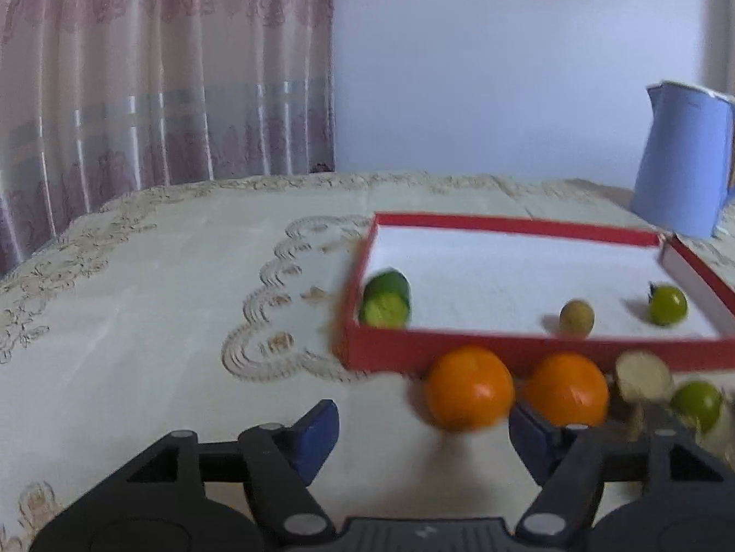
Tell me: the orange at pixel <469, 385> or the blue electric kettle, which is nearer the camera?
orange

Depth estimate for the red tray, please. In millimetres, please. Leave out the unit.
337

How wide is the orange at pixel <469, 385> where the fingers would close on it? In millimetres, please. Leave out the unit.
45

